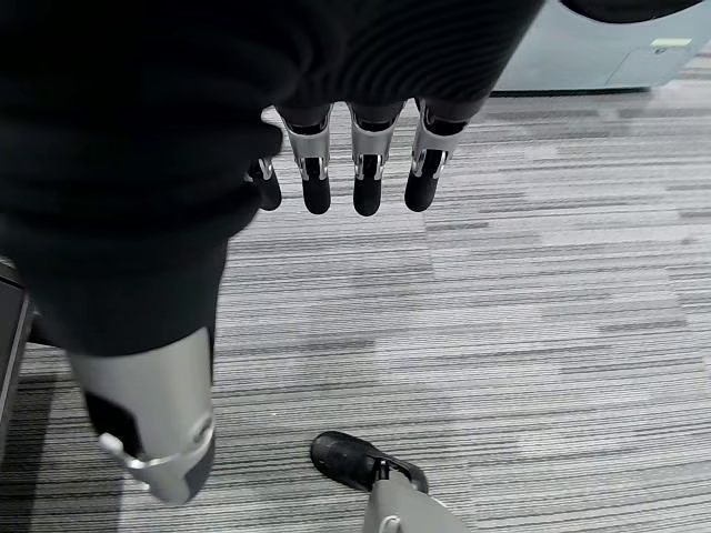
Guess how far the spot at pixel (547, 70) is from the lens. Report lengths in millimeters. About 761 mm.
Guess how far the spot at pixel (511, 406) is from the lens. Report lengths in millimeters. About 583 mm.
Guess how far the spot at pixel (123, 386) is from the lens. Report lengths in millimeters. About 65 mm.
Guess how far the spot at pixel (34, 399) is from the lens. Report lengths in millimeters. About 571 mm.
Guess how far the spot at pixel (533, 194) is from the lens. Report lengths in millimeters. About 729 mm.
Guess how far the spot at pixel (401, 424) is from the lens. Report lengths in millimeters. About 572 mm.
